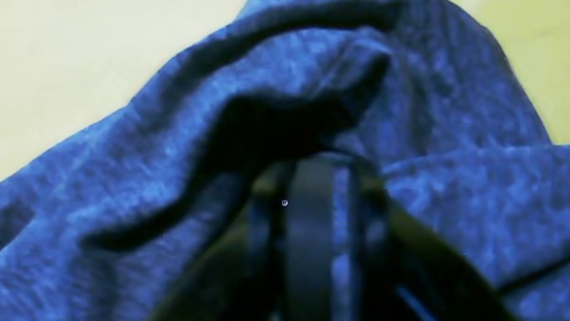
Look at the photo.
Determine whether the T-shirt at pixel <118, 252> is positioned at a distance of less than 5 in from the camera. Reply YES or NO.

NO.

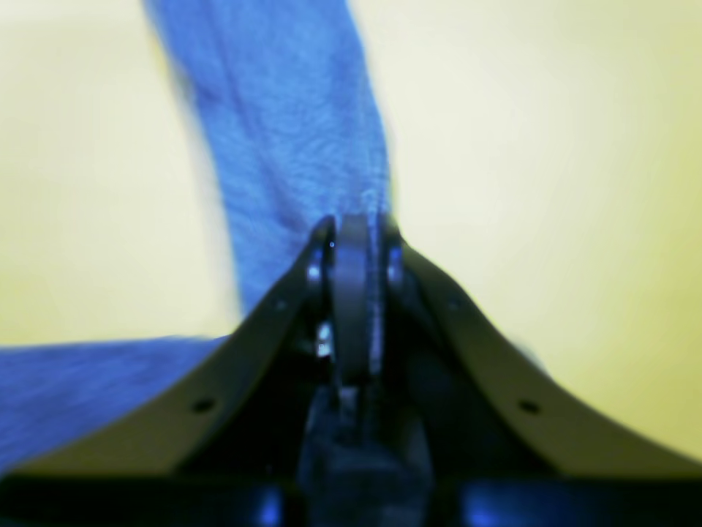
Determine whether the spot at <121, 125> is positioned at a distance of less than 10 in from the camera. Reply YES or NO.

YES.

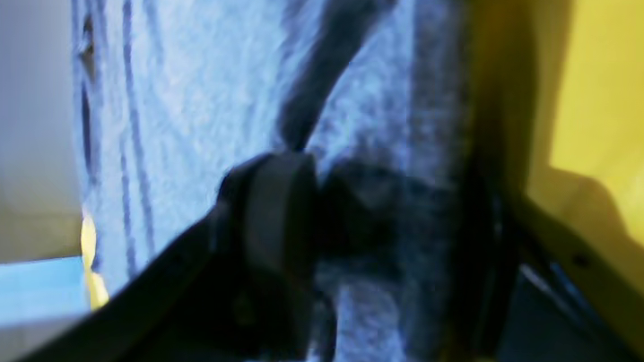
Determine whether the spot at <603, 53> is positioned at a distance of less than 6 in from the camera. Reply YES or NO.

YES.

